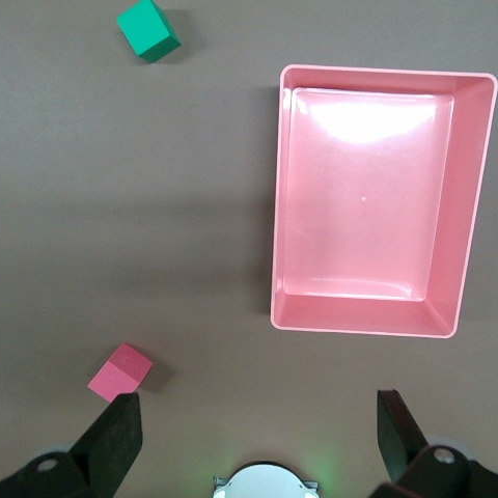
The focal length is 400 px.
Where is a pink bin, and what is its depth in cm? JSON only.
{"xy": [472, 208], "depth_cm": 48.5}
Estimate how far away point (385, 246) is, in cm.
59.1
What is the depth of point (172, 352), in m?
0.655
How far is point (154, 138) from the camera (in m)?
0.564
